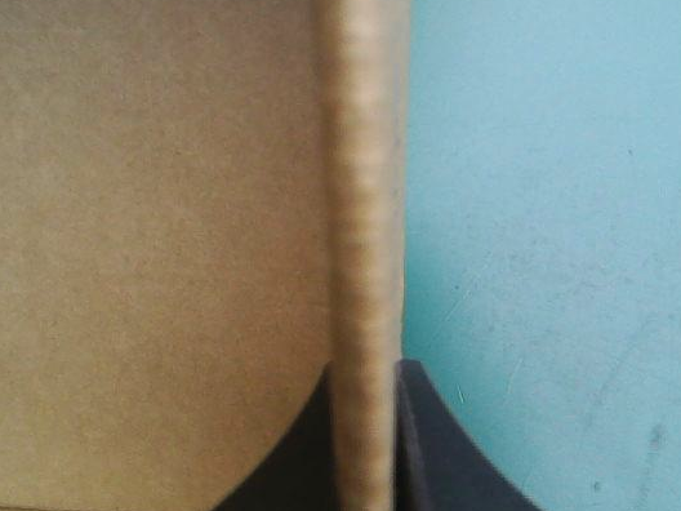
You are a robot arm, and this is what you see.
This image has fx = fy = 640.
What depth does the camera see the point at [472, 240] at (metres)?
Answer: 0.342 m
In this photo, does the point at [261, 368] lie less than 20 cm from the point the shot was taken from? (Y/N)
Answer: Y
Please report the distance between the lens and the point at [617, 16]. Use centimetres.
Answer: 35.3 cm
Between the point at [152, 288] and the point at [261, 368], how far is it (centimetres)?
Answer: 3.5 cm
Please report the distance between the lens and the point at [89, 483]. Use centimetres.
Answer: 18.6 cm
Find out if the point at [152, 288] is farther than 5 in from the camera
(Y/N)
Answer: Y
